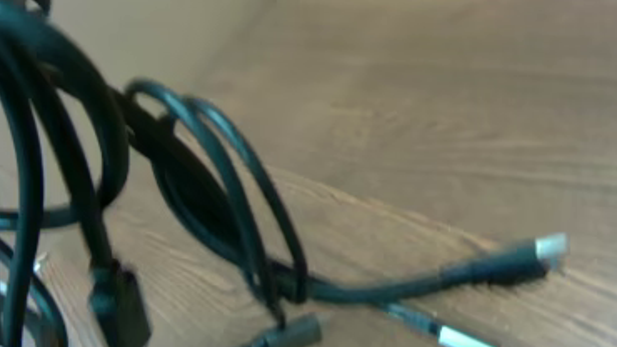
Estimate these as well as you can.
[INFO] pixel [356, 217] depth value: 23.8in.
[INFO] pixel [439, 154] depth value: 23.5in.
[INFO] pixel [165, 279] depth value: 28.6in.
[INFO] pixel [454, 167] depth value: 22.5in.
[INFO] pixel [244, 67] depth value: 39.6in.
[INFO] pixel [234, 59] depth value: 41.5in.
